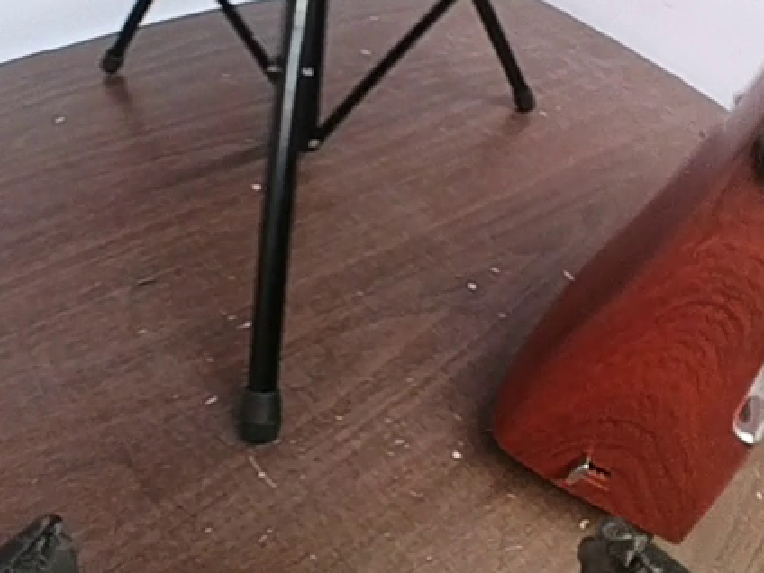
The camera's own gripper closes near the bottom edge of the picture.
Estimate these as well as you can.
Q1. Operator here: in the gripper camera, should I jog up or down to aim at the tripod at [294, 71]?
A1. Shift up.

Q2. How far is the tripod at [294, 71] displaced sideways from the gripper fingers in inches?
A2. Should be 0.6 inches to the left.

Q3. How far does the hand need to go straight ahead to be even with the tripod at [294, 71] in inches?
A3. The tripod at [294, 71] is 7.3 inches ahead.

